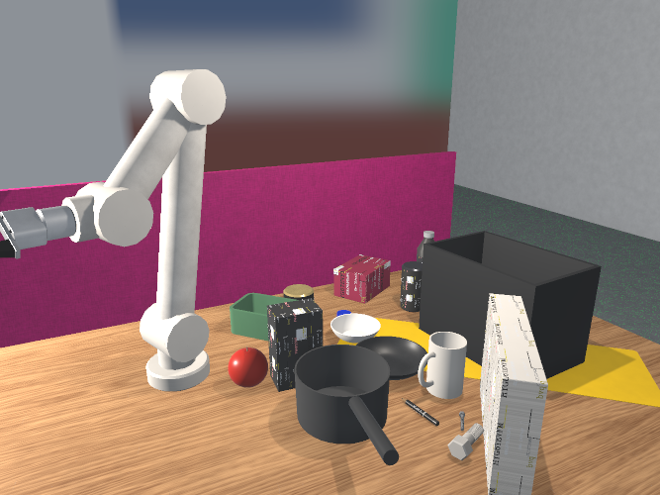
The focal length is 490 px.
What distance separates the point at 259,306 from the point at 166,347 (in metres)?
0.37

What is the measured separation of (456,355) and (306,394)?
295 mm

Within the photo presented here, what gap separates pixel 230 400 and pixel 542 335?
616 millimetres

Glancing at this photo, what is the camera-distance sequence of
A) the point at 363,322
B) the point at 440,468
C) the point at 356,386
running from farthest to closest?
the point at 363,322 → the point at 356,386 → the point at 440,468

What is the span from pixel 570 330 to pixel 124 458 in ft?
2.85

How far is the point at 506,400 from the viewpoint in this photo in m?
0.67

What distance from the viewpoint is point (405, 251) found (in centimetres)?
170.0

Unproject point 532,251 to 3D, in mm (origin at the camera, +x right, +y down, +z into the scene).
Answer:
(459, 10, 1129)

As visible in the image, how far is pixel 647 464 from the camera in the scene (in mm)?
793

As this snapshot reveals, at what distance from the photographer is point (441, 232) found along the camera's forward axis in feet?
5.74

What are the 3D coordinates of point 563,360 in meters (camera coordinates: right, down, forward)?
(0.480, 0.233, 1.029)

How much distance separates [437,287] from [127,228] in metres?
0.68

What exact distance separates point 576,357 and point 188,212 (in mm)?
851

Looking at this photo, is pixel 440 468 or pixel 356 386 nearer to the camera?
pixel 440 468

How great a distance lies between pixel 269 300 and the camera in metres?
1.25

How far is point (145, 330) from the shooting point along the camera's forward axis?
973mm

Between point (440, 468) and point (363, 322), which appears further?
point (363, 322)

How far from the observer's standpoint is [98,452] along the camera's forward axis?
0.80 m

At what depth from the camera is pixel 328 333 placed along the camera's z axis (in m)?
1.20

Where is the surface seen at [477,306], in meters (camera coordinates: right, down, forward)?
(0.308, 0.123, 1.040)

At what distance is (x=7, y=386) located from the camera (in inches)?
38.61

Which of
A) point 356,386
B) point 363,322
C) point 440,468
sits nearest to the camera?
point 440,468
